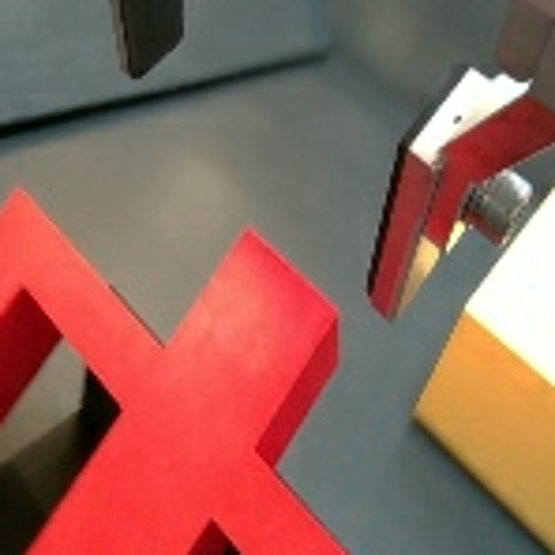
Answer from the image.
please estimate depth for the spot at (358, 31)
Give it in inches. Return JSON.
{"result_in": 22.6}
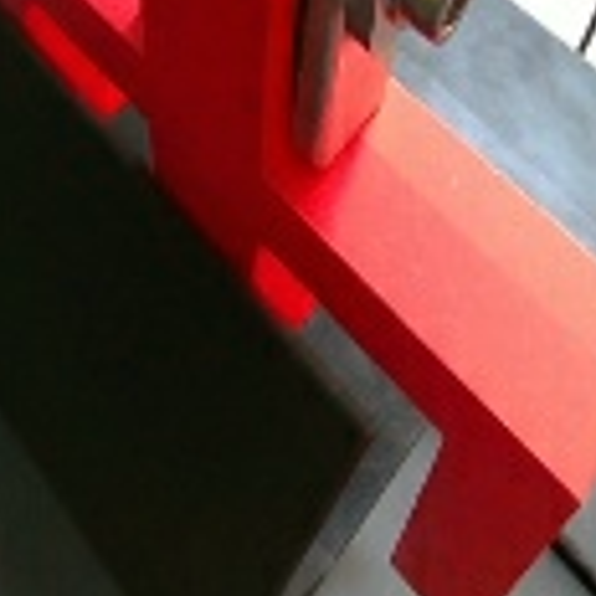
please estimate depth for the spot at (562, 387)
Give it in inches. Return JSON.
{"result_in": 5.1}
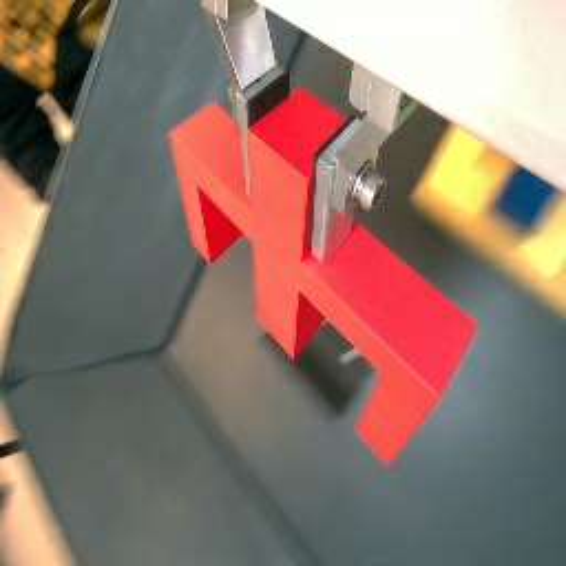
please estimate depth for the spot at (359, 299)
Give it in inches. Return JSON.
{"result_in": 5.3}
